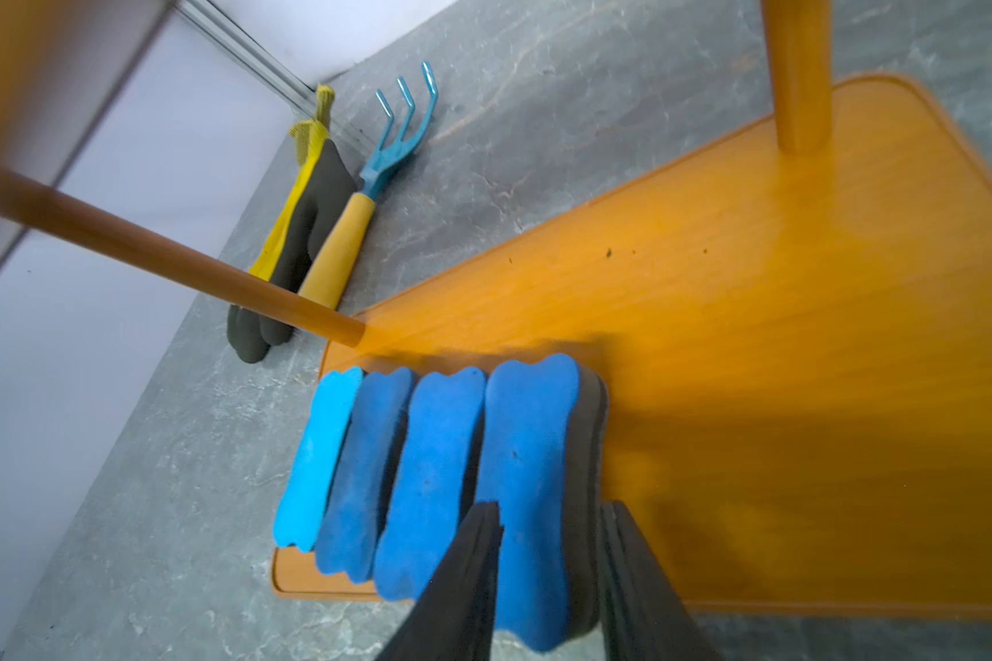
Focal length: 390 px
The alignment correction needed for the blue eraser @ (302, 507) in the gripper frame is 0.101 meters to the left and 0.052 meters down.
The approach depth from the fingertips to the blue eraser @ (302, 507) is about 0.045 meters.
